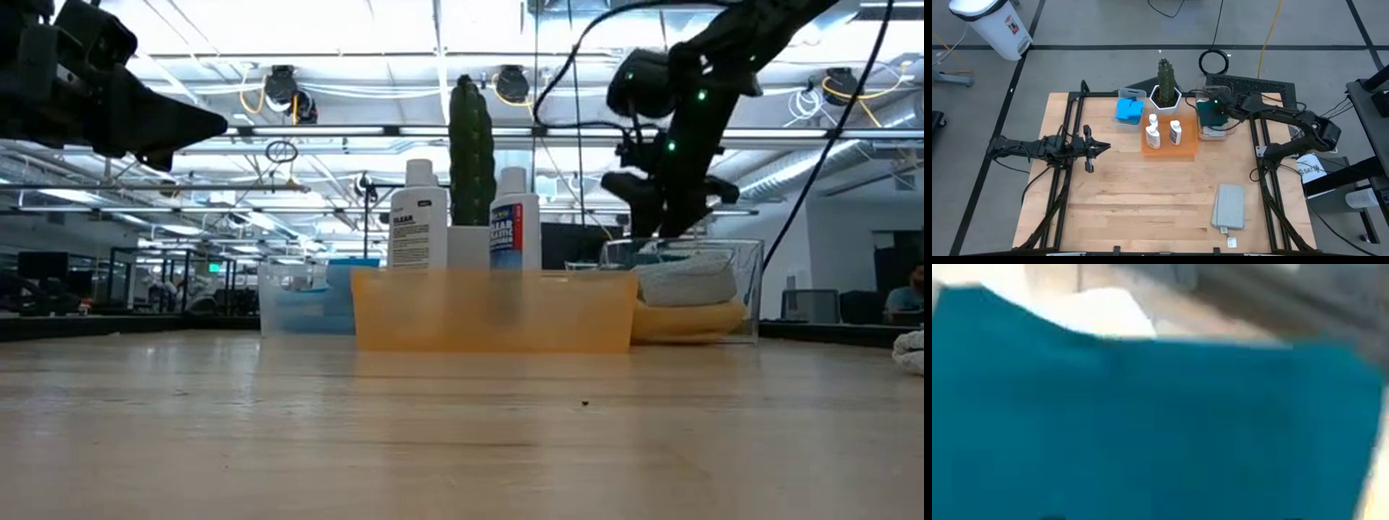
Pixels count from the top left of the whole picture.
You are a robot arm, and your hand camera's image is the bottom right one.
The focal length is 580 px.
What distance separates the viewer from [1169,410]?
185 millimetres

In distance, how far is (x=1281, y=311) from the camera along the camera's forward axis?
0.27 m

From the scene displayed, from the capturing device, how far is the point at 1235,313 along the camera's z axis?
26.3cm

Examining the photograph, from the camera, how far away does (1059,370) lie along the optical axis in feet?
0.63

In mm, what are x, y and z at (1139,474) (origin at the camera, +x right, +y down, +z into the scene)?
(-7, 26, 178)

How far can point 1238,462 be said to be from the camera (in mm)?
178

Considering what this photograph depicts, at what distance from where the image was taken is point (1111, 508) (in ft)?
0.57

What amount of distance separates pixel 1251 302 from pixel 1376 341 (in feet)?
0.19

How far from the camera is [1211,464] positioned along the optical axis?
0.584 feet

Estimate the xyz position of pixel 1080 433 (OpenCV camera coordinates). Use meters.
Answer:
(-0.026, 0.014, 0.183)

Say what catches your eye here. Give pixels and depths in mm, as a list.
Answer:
- dark green cloth (1122,512): 173 mm

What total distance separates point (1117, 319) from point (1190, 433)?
87 millimetres

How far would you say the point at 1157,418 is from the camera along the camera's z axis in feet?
0.61
